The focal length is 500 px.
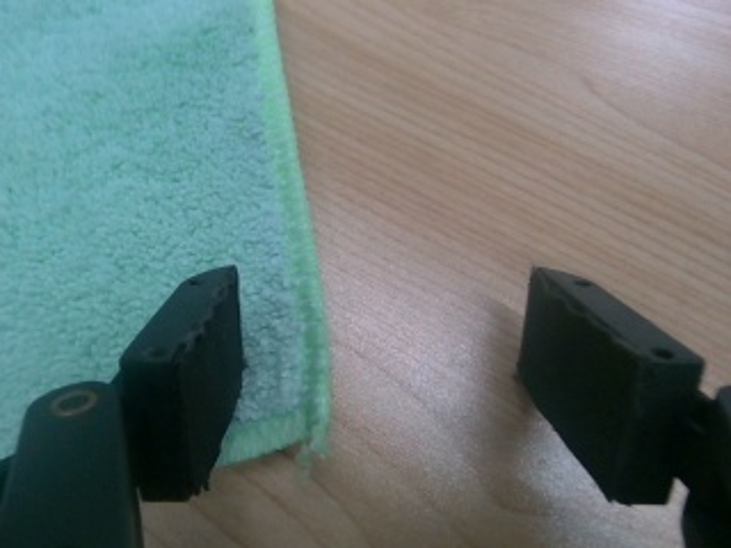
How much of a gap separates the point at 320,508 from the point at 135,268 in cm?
6.1

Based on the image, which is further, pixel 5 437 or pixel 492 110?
pixel 492 110

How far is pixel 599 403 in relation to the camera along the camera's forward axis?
0.239ft

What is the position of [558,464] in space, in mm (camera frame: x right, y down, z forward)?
(40, 39, 104)

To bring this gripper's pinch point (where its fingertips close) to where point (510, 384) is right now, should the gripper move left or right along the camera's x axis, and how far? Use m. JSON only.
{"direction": "right", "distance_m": 0.029}

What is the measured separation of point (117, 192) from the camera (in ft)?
0.391

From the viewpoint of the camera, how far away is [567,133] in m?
0.134

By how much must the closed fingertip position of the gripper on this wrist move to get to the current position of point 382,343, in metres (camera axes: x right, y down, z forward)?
(0.001, 0.009, -0.002)

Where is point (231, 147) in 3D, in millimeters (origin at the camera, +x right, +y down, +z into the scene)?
(-35, -33, 127)

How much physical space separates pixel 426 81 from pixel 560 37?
43 mm

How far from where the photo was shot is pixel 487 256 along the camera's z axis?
0.120 m

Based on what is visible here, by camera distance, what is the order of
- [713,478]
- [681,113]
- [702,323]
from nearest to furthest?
[713,478]
[702,323]
[681,113]

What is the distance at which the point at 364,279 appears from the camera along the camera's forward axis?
0.382ft

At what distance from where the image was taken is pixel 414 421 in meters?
0.106

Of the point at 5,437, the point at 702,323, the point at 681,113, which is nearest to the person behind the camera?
the point at 5,437

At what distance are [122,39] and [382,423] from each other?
12.5cm

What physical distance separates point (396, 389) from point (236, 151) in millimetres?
72

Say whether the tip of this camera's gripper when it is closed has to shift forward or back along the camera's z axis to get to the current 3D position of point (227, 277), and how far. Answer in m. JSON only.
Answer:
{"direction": "back", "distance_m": 0.026}

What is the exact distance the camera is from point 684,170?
132 mm

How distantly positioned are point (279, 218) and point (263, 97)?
1.52 inches

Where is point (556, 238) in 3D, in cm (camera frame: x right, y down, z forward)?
(4.6, -0.9, 12.3)

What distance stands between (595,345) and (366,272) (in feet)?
0.182

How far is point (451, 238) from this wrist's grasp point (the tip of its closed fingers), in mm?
25

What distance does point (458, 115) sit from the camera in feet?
0.442

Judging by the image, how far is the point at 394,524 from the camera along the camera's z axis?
9.9 centimetres

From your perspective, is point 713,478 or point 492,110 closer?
point 713,478

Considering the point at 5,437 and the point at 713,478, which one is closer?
the point at 713,478
